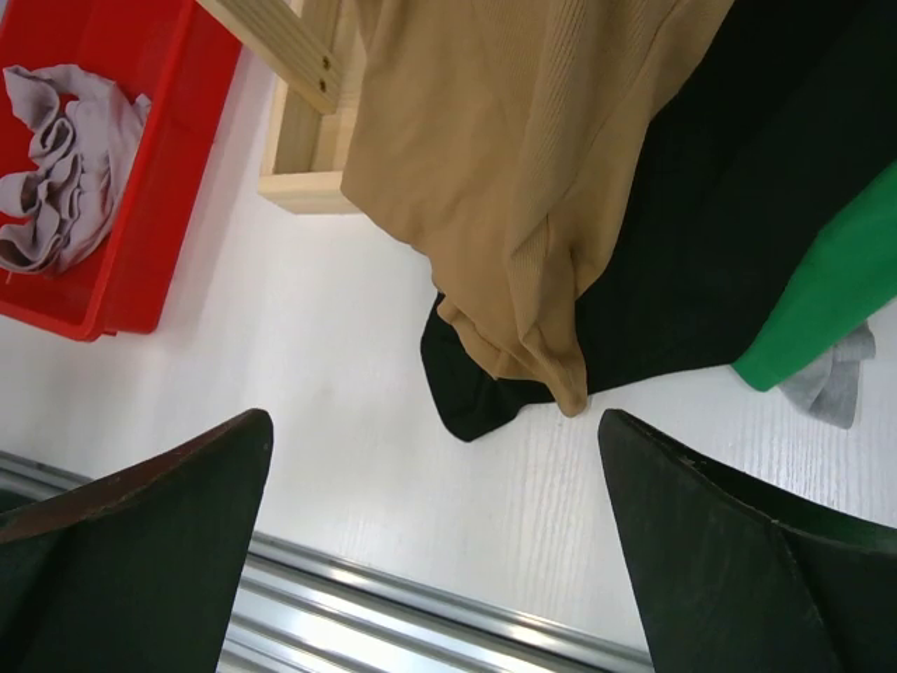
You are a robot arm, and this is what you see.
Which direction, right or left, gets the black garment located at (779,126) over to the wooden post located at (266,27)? left
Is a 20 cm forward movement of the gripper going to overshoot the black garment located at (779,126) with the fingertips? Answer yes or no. yes
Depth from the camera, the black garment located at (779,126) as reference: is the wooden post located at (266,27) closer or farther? farther
